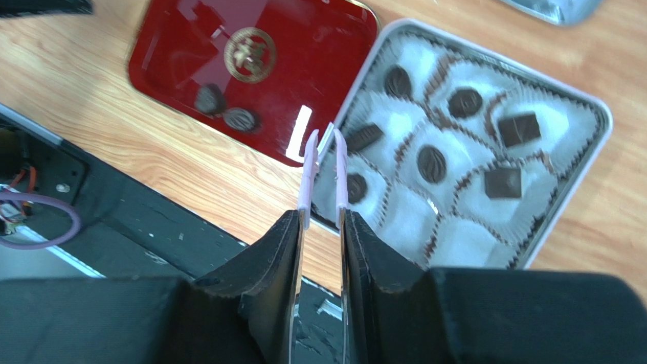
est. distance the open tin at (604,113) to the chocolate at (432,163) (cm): 12.5
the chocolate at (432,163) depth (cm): 29.1
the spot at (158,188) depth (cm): 36.5
